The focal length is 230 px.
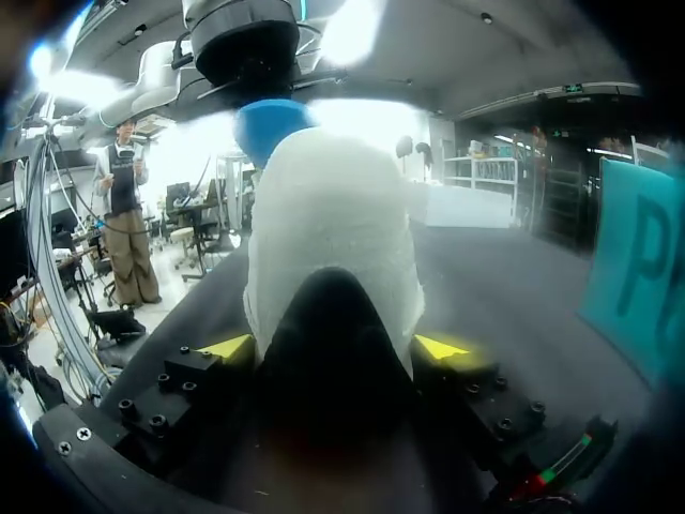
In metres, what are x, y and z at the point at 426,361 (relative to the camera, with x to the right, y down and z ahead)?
(0.039, 0.044, 0.085)

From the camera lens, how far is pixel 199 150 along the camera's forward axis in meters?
3.771

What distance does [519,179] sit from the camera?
7.833 feet

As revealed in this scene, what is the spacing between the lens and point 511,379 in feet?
0.291

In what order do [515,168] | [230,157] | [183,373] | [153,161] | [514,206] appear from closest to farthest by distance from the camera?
[183,373]
[230,157]
[515,168]
[514,206]
[153,161]

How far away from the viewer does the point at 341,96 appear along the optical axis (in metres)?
3.941

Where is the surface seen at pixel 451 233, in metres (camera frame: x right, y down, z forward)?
(0.236, -0.053, 0.419)

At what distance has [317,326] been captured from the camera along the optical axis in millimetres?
73

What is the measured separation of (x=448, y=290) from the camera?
200 mm

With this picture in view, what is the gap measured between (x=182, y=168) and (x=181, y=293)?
11.995ft

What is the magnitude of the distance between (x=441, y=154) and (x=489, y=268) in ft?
18.049

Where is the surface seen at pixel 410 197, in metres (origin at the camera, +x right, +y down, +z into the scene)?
(0.203, -0.169, 0.577)

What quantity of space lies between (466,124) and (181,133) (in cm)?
660.6

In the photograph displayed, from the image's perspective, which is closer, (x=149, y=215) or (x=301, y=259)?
(x=301, y=259)

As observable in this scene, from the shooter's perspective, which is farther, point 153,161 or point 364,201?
point 153,161

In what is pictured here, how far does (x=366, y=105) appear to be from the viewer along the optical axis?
407.0 centimetres

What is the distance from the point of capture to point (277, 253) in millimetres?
83

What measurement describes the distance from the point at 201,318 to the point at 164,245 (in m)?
4.707

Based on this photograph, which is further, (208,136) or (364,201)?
(208,136)

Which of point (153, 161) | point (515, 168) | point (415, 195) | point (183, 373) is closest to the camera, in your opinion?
point (183, 373)

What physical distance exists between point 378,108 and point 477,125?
96.84 inches

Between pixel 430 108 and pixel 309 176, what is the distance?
5902mm

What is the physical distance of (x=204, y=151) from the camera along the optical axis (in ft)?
12.481
